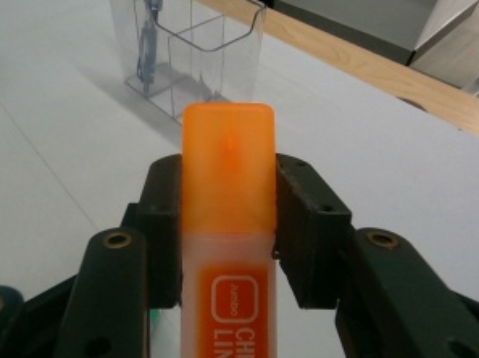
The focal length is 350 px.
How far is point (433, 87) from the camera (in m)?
0.389
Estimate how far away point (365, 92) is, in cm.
34.8
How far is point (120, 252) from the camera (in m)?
0.066
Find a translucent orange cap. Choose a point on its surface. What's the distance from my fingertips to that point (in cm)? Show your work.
Where the fingertips would meet: at (223, 184), depth ≈ 11.2 cm
Translucent orange cap: at (228, 128), depth ≈ 9.6 cm
Ahead = object depth - fingertip depth = 9.6 - 11.2 = -1.6 cm
Right of the fingertips ≈ 0.0 cm
Down from the fingertips ≈ -1.6 cm
Distance = sqrt(ahead^2 + right^2 + down^2) = sqrt((-1.6)^2 + 0.0^2 + (-1.6)^2) = 2.3 cm
